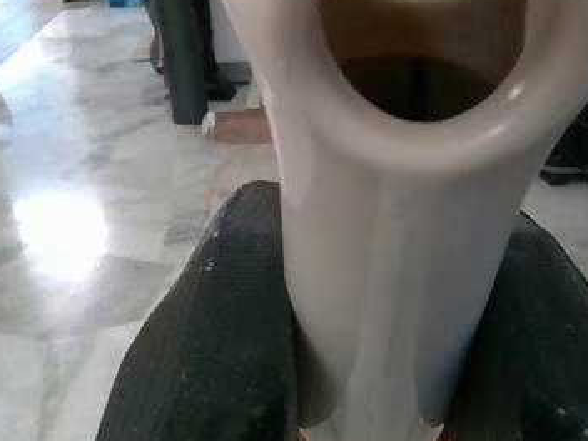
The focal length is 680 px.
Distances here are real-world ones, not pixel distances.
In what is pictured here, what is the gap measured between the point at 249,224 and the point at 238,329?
15 millimetres

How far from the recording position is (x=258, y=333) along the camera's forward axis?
0.066 m

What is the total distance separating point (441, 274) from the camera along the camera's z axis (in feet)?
0.199

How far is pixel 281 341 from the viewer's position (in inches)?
2.58

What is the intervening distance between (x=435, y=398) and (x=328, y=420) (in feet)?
0.040

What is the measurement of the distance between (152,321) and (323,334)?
19 millimetres

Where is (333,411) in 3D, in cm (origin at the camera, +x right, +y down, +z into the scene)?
(0.4, 2.1, 7.7)

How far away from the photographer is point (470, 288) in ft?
0.208

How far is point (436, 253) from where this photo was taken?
59 mm

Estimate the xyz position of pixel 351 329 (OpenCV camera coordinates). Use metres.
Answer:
(0.006, 0.010, 0.066)

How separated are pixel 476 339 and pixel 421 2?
1.45 inches

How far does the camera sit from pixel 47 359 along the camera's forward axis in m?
1.256

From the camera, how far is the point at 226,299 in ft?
0.226

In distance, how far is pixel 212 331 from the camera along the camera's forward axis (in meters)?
0.066

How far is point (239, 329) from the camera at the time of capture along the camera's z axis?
0.216 ft

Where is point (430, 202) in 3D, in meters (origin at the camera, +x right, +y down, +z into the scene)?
(0.011, -0.001, 0.055)
